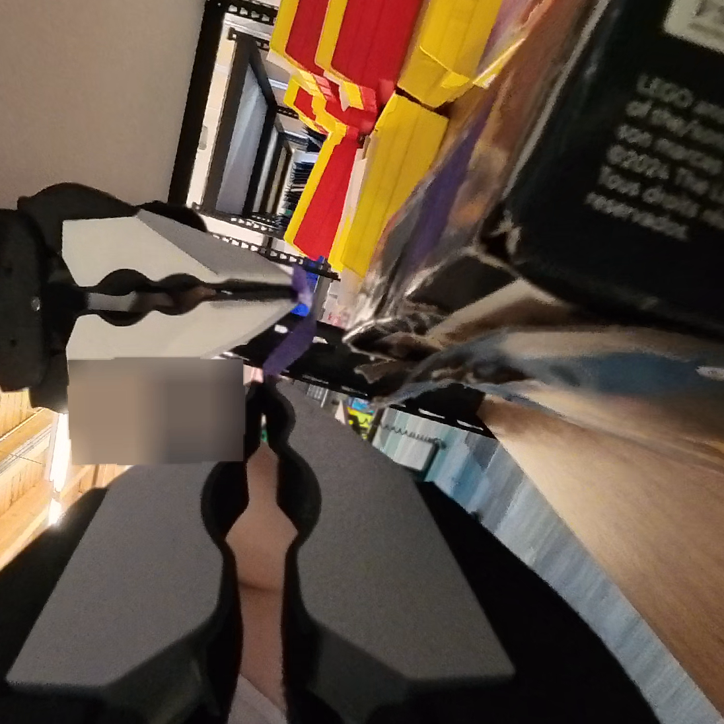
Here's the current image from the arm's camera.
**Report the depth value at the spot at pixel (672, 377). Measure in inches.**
3.4 inches

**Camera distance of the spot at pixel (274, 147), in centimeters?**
389.6 centimeters

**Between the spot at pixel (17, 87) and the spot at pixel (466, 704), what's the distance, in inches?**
34.1 inches

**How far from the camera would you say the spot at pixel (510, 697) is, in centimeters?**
6.2 centimeters

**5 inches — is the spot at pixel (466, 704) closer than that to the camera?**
yes

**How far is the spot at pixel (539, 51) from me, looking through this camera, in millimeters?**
79 millimeters

